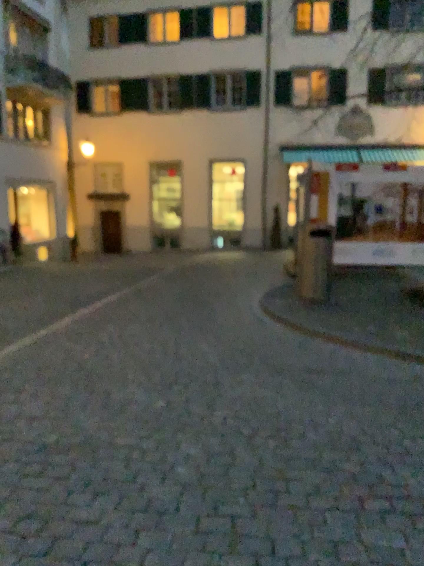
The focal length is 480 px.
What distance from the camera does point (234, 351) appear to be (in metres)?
4.81

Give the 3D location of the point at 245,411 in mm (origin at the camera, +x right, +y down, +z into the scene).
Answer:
(244, 964, 3441)

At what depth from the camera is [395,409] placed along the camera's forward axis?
11.4ft

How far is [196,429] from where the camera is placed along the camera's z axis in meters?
3.15

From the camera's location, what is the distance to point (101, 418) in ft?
10.8

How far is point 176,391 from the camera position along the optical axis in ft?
12.5

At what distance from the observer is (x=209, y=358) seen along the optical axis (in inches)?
182

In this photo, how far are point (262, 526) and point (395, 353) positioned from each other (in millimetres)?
3001

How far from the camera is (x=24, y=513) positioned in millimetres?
2268

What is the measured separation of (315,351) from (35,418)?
2729 millimetres

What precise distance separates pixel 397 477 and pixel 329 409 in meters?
0.93

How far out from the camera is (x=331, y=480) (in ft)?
8.34

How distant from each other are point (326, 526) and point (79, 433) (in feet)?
5.40

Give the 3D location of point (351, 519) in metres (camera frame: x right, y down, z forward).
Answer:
(0.65, 1.12, 2.22)

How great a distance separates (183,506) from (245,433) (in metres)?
0.87

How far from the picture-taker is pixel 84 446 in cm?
290

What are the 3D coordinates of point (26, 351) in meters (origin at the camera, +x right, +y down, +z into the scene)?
(-1.89, 0.77, 4.92)
